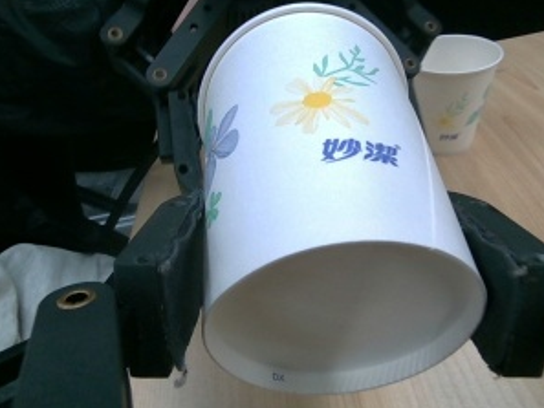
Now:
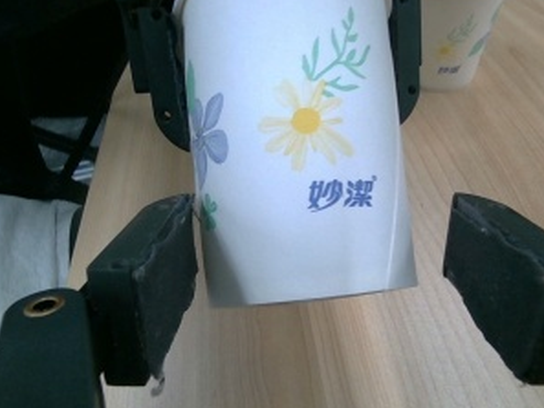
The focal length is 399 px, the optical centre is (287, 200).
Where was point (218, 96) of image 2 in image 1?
moved
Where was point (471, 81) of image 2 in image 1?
[470, 146]
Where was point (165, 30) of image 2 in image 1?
moved
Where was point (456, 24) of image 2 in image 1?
[453, 100]
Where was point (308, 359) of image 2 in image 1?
[329, 397]
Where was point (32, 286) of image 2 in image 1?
hidden
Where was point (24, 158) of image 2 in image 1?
[68, 213]
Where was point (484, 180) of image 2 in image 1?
hidden
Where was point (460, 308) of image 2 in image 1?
[465, 350]
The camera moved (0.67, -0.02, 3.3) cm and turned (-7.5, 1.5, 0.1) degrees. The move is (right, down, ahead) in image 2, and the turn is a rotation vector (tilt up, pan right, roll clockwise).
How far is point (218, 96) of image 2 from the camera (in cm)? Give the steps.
Match in image 1: it moved, so can't triangulate
Estimated depth ≈ 9.4 cm
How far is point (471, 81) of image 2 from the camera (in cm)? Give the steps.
Match in image 1: (470, 146)
Lens distortion: small
Corrected for the turn = (470, 146) rotated by (7.5, -1.5, -0.1) degrees = (462, 92)
Disparity in y = 92 − 81 = 11 px
Pixels from centre = 92 − 200 = -108 px
Depth = (focal length × move down − pixels from centre × move ahead) / disparity = (399 × (-0.02) − (-108) × 3.3) / 11 = (-7.98 − (-356.4)) / 11 = 348.42 / 11 = 31.7 cm
